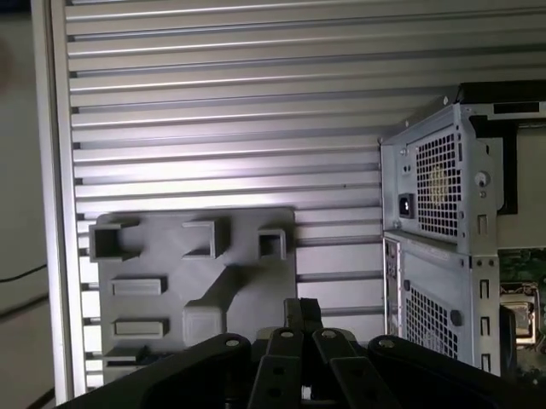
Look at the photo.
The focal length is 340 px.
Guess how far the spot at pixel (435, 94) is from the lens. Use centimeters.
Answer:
I'd estimate 35.7 centimetres.
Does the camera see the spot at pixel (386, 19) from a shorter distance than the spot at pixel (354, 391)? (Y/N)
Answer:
N
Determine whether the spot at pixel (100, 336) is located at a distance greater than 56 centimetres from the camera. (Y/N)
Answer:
N
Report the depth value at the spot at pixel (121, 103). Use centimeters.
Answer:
I'd estimate 37.0 centimetres.
